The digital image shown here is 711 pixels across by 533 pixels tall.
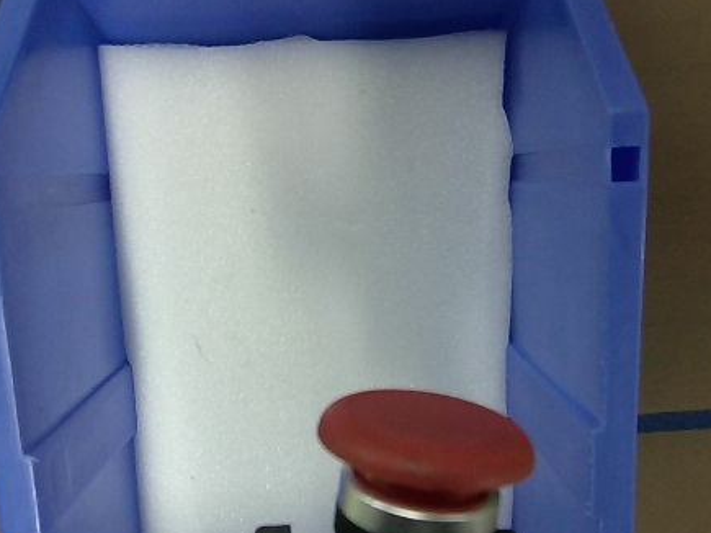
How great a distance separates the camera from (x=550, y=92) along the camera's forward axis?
271 mm

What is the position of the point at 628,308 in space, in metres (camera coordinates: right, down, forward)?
(0.081, 0.012, 0.226)

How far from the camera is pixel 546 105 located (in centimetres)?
27.6

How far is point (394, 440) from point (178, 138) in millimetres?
224

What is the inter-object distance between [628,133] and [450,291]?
0.425ft

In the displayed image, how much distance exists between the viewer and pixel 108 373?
31.0 cm

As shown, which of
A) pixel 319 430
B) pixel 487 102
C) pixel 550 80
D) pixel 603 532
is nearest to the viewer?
pixel 319 430

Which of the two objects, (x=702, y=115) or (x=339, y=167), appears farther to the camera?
(x=702, y=115)

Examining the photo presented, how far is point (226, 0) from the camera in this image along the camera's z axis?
29.7 centimetres

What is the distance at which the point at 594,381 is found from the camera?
238mm

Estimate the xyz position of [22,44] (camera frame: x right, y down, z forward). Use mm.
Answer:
(-108, -72, 245)

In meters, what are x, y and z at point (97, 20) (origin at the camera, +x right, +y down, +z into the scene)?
(-0.103, -0.098, 0.304)

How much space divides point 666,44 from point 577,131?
14.4cm

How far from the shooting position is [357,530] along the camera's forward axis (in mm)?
133

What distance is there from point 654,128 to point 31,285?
0.913 feet

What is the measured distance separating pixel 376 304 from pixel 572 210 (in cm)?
10.8

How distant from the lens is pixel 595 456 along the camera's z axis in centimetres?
23.3

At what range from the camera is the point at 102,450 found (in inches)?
11.52

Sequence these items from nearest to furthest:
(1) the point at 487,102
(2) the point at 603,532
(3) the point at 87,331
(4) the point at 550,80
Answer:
(2) the point at 603,532
(4) the point at 550,80
(3) the point at 87,331
(1) the point at 487,102

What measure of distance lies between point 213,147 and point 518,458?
228 millimetres

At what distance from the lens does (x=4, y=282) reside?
224mm

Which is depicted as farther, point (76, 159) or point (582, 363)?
point (76, 159)
